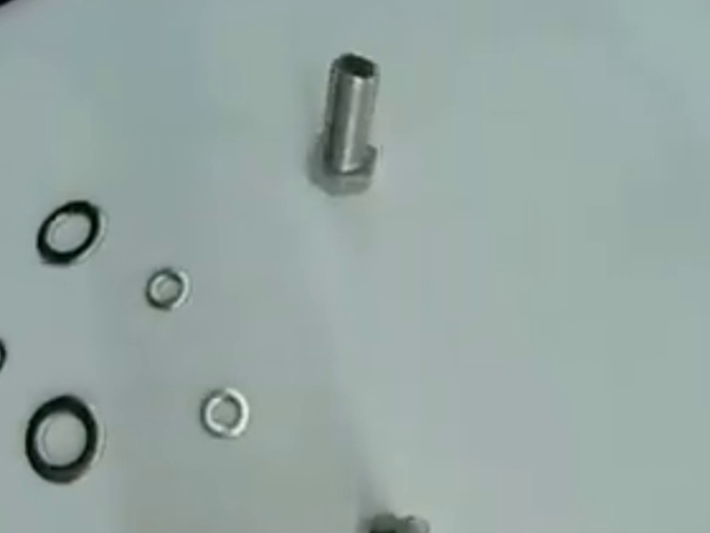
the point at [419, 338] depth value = 9 in
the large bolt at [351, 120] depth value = 8 in
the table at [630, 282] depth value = 10 in
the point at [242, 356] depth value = 8 in
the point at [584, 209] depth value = 10 in
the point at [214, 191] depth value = 10 in
